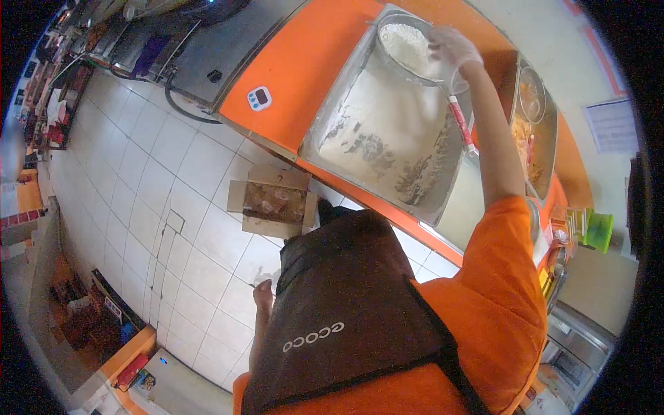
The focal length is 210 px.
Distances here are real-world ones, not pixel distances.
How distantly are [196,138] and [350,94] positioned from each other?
4.490 ft

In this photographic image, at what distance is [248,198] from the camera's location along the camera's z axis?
118.4 centimetres

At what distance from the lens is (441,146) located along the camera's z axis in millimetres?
494

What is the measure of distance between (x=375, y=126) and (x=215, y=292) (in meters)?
1.688

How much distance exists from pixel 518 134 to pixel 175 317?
9.045 feet

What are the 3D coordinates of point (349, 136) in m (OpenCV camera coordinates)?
(0.076, -0.183, 0.533)

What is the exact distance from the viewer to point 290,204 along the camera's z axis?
3.955ft

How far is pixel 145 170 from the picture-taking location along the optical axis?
141.1 cm

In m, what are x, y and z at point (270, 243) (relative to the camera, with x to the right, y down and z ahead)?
(-0.357, 0.269, 1.491)

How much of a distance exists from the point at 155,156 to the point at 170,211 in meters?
0.509

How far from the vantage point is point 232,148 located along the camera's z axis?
4.552ft

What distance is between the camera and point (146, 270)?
1.488 meters

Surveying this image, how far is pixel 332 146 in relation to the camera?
529mm

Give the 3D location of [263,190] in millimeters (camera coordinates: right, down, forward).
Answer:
(-329, -90, 1209)

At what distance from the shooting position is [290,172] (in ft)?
4.046

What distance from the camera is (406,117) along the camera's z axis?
0.530 m
